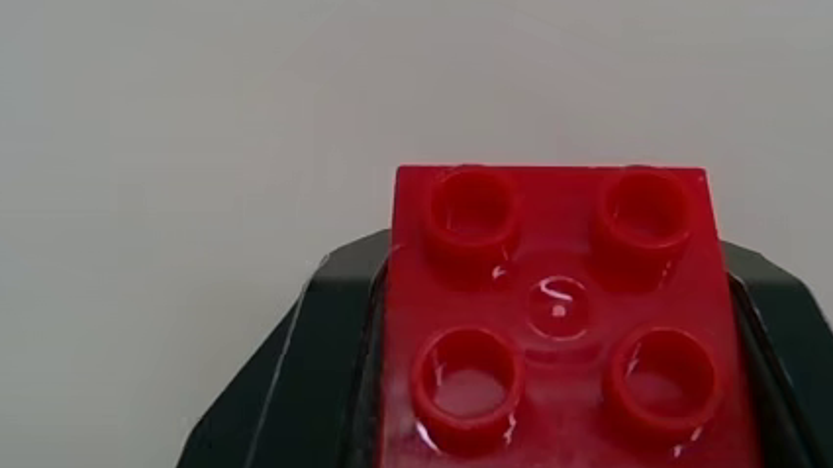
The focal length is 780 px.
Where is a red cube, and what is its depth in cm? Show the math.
Pixel: (565, 402)
Endpoints: (385, 364), (741, 364)
Span in the image = 741 - 385 = 356 px
Actual span ≈ 3.1 cm
Depth = focal length * actual span / span in the image = 780 * 3.1 / 356 = 6.8 cm
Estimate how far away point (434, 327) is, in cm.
6.9
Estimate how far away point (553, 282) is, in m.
0.07
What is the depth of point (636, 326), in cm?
6.9
